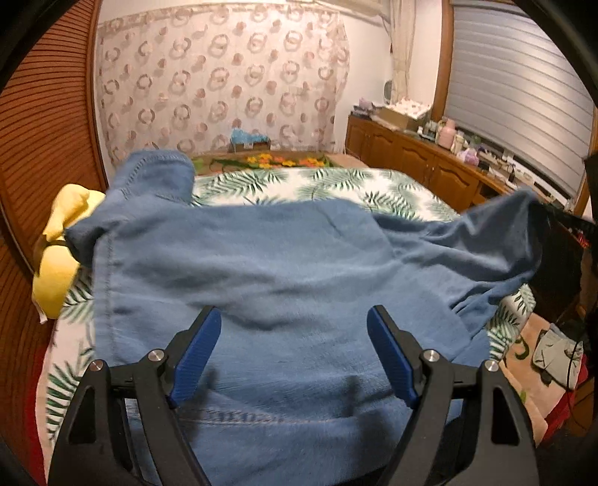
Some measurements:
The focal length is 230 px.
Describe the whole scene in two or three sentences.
A blue denim garment is stretched out in front of two black gripper jaws with blue pads, above a bed with a white, green-leaf-patterned cover. Behind it are a patterned curtain and a wooden cabinet with many small items on top, beside a window with a grey blind. A yellow soft item sits at the left side of the bed.

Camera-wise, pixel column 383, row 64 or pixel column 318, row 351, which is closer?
pixel column 318, row 351

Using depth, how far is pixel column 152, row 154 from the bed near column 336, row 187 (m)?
0.350

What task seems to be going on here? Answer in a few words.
Handling or folding clothing

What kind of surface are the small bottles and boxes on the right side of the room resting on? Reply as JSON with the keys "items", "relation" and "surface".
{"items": "small bottles and boxes", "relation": "on", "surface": "wooden cabinet"}

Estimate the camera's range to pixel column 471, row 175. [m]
0.999

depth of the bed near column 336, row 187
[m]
0.411

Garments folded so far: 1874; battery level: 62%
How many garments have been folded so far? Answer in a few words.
1874 garments

